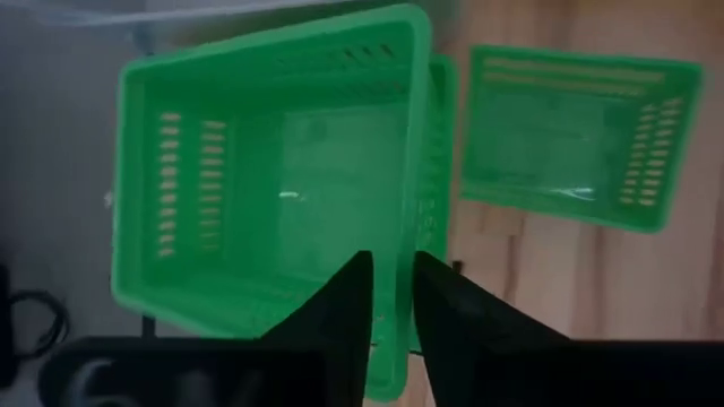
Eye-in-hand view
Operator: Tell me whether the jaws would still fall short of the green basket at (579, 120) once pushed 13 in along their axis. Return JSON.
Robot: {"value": false}
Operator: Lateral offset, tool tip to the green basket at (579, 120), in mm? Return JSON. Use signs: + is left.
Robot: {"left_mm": -163}
